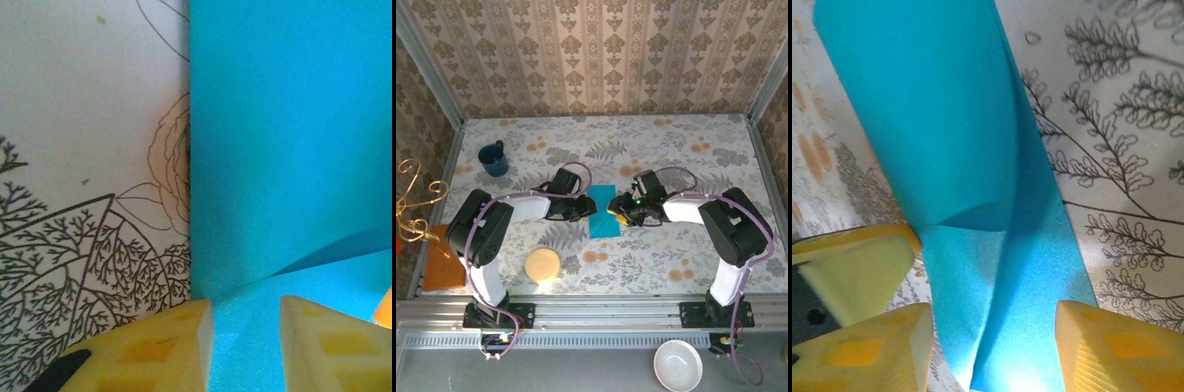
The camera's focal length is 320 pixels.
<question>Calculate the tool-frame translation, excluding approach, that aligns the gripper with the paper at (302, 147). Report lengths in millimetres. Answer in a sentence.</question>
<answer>Move the gripper 18 millimetres right and 41 millimetres up.</answer>
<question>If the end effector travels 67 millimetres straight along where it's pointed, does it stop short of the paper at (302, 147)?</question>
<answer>No</answer>
